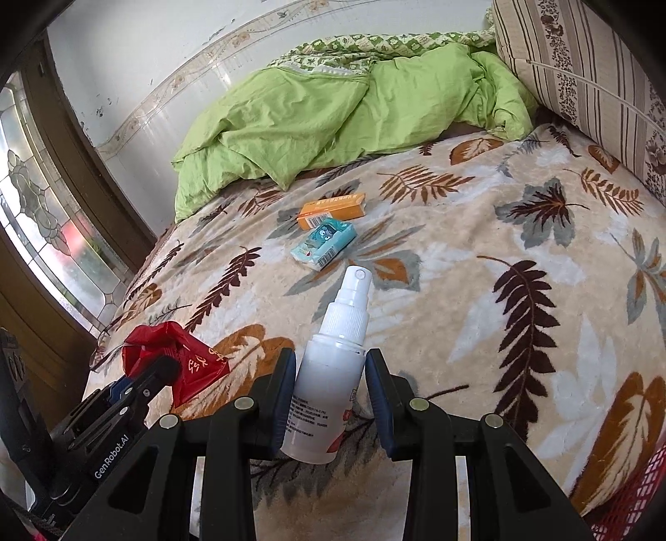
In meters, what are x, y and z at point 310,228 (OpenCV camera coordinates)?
(-0.027, -0.091, 0.387)

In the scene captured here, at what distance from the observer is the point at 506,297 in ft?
0.594

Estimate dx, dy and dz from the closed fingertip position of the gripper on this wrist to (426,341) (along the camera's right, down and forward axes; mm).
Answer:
(77, 6, 61)

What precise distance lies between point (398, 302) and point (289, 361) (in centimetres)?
14.7

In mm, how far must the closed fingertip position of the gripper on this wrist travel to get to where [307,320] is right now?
132

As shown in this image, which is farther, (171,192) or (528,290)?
(171,192)

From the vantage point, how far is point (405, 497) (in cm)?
11.6

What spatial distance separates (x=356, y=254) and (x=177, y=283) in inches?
14.06

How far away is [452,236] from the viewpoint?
26.0 cm

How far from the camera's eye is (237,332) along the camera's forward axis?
0.281 m

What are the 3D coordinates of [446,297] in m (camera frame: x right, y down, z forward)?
(0.105, 0.009, 0.211)

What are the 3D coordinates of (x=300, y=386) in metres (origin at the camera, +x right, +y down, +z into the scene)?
(-0.013, 0.044, 0.108)

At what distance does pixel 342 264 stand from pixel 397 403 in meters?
0.230

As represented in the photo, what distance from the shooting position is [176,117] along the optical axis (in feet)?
2.377

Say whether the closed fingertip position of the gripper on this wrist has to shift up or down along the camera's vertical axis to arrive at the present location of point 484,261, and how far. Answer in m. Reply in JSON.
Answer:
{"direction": "up", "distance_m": 0.061}

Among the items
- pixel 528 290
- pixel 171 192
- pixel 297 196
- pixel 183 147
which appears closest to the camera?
pixel 528 290

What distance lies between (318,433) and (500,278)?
203 millimetres

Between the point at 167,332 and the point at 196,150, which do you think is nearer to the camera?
the point at 167,332

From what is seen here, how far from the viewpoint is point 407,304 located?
224mm

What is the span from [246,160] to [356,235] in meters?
0.379

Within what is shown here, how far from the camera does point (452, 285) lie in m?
0.217

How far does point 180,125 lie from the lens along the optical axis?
2.466 feet

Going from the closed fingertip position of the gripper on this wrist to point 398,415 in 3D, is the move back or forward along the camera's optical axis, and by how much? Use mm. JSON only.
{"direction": "back", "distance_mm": 53}

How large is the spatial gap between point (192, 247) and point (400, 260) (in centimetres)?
48.1

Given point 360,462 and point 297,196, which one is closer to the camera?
point 360,462

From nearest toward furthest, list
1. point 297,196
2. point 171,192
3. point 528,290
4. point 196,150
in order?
point 528,290, point 297,196, point 196,150, point 171,192

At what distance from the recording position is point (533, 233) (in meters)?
0.211
